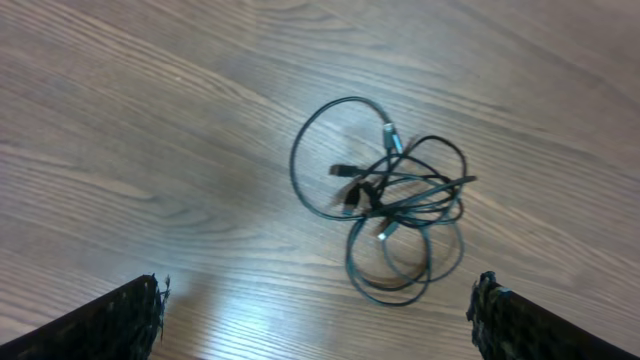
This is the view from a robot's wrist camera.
The distance separating the small plug seen at x=338, y=170 from the fingertips is 327 mm.
